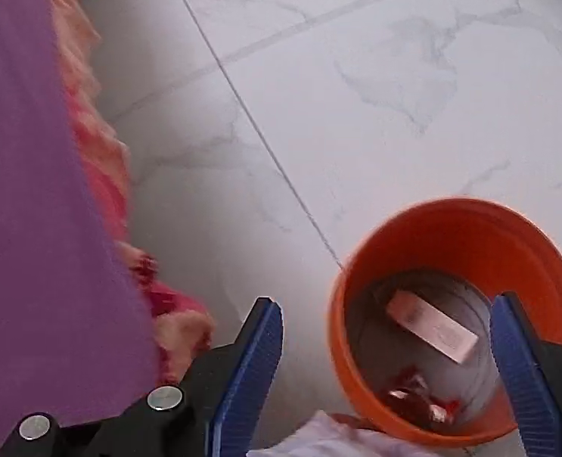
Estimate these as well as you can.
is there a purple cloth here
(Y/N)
Y
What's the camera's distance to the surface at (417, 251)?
~529 millimetres
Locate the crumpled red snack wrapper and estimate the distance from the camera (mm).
(423, 402), 545 millimetres
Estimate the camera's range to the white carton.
~554 millimetres
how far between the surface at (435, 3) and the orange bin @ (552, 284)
~716 millimetres
